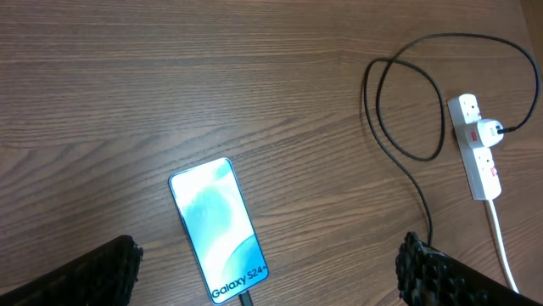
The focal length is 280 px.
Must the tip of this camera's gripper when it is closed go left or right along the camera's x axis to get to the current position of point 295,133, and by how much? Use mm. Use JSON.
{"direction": "right", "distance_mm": 34}

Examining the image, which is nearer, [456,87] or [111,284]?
[111,284]

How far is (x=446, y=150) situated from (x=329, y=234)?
0.310m

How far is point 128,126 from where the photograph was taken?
308 millimetres

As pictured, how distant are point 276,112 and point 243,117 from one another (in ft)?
0.159

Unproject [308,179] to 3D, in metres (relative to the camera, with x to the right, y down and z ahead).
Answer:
(0.051, 0.037, 0.392)

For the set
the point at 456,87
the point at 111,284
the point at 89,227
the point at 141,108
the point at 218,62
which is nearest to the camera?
the point at 111,284

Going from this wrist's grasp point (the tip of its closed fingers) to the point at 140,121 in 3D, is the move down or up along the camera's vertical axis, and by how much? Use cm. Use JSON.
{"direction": "up", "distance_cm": 7.1}

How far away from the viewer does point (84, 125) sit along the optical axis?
29.1 cm

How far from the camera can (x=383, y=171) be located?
1.483 ft

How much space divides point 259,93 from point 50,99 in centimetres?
23.4

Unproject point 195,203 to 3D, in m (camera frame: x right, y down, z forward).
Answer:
(-0.088, 0.057, 0.317)

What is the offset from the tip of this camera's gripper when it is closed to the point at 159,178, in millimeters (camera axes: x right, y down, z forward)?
(-127, -6, 218)

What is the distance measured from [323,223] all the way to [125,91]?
0.305 meters

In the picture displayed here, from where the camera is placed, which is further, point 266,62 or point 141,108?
point 266,62

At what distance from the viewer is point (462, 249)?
50.4cm

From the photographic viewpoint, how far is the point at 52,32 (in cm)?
29.1

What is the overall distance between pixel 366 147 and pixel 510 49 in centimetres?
55.9

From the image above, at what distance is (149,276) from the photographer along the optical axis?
295 mm

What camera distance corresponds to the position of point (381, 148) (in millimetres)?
456

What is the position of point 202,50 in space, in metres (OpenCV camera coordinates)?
(-0.090, -0.133, 0.355)

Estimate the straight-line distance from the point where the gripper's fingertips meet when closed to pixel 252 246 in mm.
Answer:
255

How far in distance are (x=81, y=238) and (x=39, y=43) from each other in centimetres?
20.6

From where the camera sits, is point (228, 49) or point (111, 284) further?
point (228, 49)

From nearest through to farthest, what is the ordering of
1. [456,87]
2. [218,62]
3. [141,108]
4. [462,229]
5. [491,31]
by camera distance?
[141,108] < [218,62] < [462,229] < [456,87] < [491,31]

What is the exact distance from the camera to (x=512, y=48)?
68.5 cm

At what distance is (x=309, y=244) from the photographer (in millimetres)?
378
